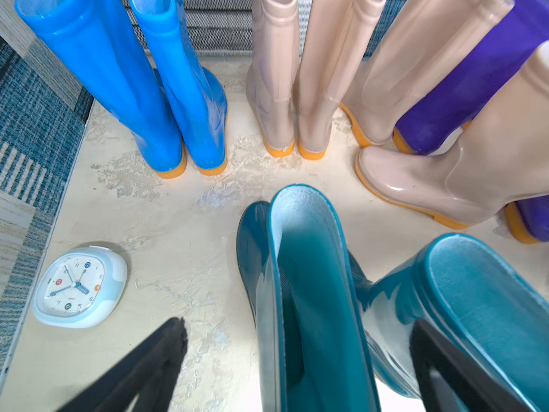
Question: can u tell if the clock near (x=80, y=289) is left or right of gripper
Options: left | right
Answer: left

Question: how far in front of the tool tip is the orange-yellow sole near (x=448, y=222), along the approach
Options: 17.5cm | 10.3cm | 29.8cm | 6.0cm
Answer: 29.8cm

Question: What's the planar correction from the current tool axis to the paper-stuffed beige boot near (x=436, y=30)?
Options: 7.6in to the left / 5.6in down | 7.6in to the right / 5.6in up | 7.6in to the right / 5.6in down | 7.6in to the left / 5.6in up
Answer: 7.6in to the right / 5.6in up

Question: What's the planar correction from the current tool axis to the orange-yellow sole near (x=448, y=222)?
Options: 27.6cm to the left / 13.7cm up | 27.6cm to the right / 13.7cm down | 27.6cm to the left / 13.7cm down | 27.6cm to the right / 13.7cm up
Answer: 27.6cm to the right / 13.7cm down

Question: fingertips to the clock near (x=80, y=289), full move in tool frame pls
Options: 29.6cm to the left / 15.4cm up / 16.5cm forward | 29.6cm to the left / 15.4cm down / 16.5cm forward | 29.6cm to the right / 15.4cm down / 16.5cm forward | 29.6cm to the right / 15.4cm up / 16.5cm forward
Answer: 29.6cm to the left / 15.4cm down / 16.5cm forward

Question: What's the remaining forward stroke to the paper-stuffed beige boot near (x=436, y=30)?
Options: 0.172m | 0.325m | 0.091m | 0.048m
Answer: 0.325m

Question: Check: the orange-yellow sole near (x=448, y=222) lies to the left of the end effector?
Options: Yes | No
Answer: No

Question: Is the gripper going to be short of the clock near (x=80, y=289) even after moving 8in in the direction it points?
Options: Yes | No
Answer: No

